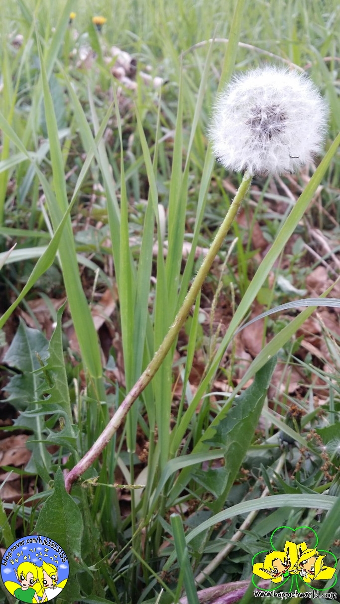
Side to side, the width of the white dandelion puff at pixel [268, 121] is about 47 mm.
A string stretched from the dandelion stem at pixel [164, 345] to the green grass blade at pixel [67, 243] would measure 82 mm.
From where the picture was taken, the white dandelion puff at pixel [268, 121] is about 201 mm away.
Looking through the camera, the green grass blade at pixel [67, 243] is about 252 mm away.
